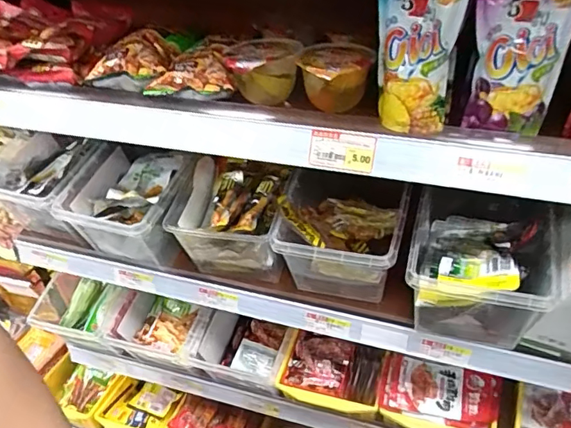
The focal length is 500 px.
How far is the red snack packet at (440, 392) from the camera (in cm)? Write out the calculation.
Endpoints: (383, 381), (498, 406)
Actual size ≈ 19.1 cm
Apparent size = √((498 - 383)² + (406 - 381)²) = 118 px
Depth = focal length × actual size / apparent size = 500 × 19.1 / 118 = 80.9 cm
